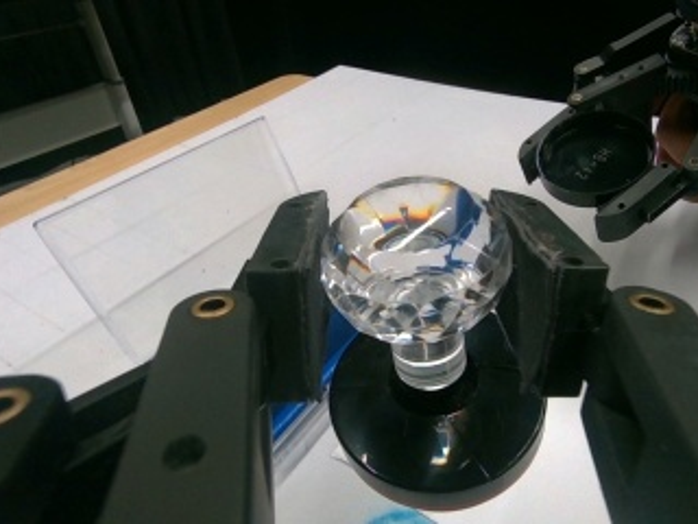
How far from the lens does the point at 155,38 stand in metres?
1.845

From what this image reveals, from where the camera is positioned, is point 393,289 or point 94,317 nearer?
point 393,289

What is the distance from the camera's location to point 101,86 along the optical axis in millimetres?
1569

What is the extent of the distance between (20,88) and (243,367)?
176.7 centimetres

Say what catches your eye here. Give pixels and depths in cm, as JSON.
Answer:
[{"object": "knob", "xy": [415, 254], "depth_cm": 8.5}, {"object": "cap", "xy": [587, 162], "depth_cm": 22.6}]

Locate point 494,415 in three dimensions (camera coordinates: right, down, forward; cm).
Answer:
(3.2, 3.4, 10.2)

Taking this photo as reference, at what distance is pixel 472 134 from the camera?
466mm

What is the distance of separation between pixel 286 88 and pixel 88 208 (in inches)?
17.67

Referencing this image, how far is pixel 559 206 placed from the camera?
1.169ft

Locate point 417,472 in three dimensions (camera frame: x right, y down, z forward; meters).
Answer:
(0.015, 0.045, 0.099)

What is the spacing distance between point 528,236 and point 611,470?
43 mm

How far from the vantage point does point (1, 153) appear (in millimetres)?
1476

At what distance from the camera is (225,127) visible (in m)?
0.512

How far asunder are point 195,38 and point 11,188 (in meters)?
0.915

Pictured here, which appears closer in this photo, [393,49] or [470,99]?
[470,99]

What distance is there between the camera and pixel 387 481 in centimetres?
10.0

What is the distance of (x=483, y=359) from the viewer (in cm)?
11.0

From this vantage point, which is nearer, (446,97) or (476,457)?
(476,457)
